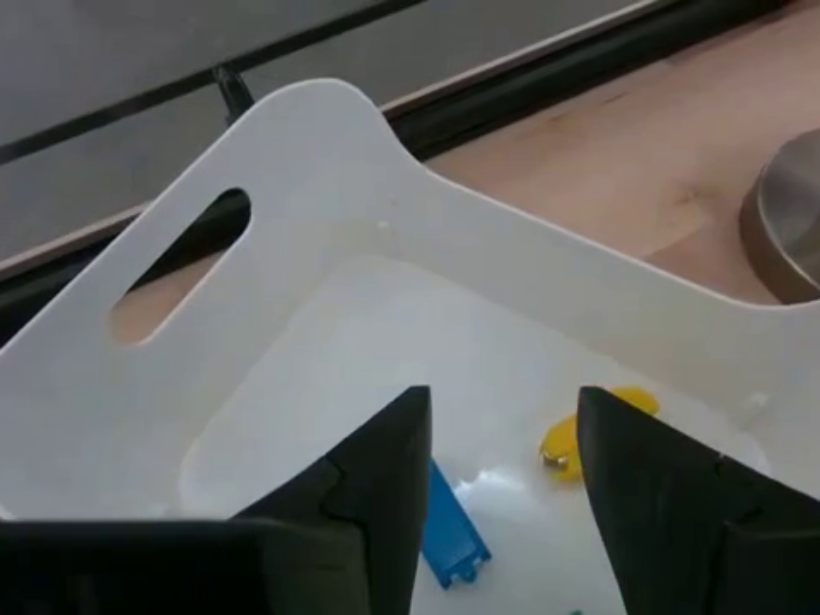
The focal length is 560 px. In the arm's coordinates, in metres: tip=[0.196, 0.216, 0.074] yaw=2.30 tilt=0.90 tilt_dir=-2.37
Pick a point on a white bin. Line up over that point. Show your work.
White bin: pixel (392, 284)
Going straight down, the gripper lands at: (505, 505)
Offset right in the image ≈ -0.042 m
Offset up in the image ≈ 0.085 m
Image right, in the arm's axes = (cos(yaw), sin(yaw)) = (cos(2.30), sin(2.30)) = (-0.666, 0.746)
Image up, in the arm's axes = (-sin(yaw), cos(yaw)) = (-0.746, -0.666)
Move = offset right × image right + offset up × image up = -0.042 × (-0.666, 0.746) + 0.085 × (-0.746, -0.666) = (-0.035, -0.088) m
Goal = tip + move = (0.196, 0.216) + (-0.035, -0.088) = (0.161, 0.128) m
Distance to move = √((-0.035)² + (-0.088)²) = 0.095 m
Lined up before the move (within 0.02 m)? 0.095 ≥ 0.02, so no
